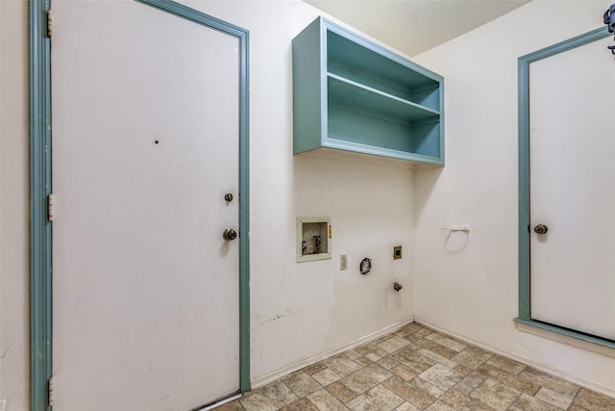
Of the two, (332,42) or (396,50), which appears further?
(396,50)

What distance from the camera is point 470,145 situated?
2.18 metres

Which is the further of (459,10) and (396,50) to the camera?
(396,50)

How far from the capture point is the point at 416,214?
255 centimetres

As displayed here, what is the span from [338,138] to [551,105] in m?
1.38

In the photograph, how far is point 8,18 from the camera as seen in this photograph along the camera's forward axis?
3.45ft

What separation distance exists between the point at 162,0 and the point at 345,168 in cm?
143

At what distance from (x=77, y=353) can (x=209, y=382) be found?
2.11 feet

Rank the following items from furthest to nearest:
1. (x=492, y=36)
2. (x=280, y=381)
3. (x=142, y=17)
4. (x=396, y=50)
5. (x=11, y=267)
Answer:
1. (x=396, y=50)
2. (x=492, y=36)
3. (x=280, y=381)
4. (x=142, y=17)
5. (x=11, y=267)

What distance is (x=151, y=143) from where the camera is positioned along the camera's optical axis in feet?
4.33

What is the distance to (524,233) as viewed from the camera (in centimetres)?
188

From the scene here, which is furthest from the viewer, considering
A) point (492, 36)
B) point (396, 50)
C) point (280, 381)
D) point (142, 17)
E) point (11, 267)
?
point (396, 50)

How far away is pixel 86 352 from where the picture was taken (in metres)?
1.18

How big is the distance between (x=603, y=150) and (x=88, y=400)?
2942 mm

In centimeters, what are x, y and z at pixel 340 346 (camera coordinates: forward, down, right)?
(203, 105, 25)

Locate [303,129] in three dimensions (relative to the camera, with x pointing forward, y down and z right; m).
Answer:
(1.69, -0.47, -0.03)

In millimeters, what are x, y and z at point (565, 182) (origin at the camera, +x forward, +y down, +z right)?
(1711, -145, 1621)

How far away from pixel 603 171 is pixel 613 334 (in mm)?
933

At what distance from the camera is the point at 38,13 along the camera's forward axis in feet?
3.56

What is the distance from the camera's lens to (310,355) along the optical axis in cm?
187

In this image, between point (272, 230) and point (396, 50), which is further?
point (396, 50)

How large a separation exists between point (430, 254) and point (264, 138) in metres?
1.79

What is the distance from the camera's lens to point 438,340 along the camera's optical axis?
7.28 ft
